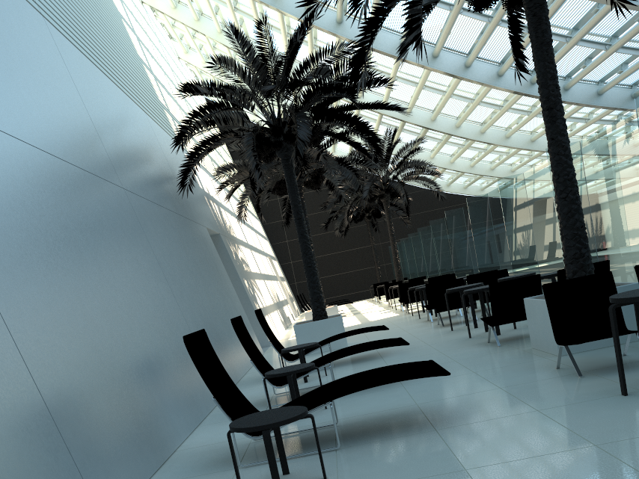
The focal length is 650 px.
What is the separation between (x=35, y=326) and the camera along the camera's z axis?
4673 mm

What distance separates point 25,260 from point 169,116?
46.0 feet

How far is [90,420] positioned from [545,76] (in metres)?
6.30

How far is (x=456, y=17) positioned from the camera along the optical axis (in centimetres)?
1712

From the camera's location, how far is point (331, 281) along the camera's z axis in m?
38.2

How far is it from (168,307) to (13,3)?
4.03m

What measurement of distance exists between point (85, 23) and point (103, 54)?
58 centimetres

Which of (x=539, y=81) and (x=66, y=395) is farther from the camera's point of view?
(x=539, y=81)

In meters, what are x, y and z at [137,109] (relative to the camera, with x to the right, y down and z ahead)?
(-3.67, -2.56, 13.76)

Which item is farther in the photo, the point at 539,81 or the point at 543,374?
the point at 539,81

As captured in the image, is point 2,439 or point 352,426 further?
point 352,426

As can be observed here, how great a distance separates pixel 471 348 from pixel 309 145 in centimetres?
618

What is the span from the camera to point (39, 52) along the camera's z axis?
8.46m

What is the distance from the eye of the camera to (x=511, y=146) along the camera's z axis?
25848 mm

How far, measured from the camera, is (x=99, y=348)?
5.64 meters

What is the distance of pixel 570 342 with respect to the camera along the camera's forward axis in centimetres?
644

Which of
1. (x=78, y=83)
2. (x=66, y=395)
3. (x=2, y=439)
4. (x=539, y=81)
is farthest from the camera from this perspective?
(x=78, y=83)

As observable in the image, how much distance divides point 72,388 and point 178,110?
1792 centimetres

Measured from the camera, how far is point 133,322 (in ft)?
22.7

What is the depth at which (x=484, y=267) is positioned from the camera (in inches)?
624

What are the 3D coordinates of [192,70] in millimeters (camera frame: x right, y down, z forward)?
(-6890, -8953, 37557)

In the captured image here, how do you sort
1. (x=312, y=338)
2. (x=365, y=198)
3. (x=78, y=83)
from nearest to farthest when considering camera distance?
(x=78, y=83)
(x=312, y=338)
(x=365, y=198)

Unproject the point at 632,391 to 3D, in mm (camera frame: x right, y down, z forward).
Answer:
(2499, 1202, 5126)
